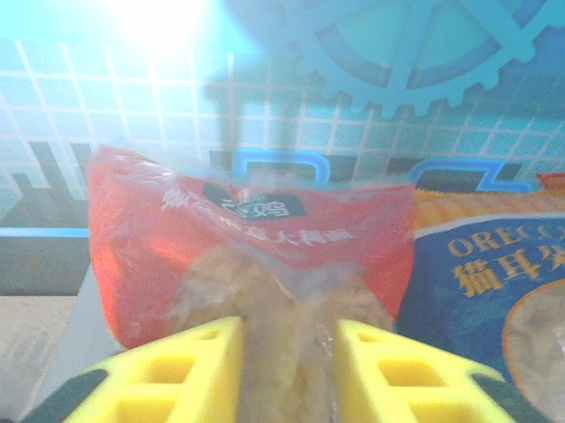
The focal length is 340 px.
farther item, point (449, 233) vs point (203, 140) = Point (203, 140)
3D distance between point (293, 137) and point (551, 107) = 286 millimetres
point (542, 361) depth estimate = 131 millimetres
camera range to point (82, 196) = 429 millimetres
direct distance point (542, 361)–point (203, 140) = 343 millimetres
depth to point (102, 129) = 365 millimetres
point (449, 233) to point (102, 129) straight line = 350 millimetres
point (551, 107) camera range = 375 millimetres
